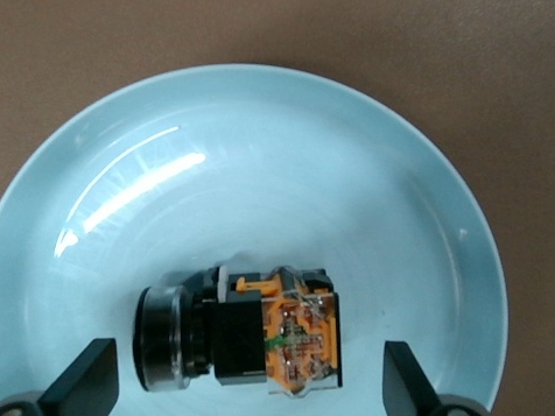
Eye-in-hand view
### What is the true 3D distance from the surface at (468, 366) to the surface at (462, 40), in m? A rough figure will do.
0.12

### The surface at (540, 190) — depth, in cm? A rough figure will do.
17

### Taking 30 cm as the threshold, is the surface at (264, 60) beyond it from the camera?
nope

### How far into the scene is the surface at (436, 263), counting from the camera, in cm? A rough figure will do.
16

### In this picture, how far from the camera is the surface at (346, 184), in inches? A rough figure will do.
6

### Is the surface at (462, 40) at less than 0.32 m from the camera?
yep

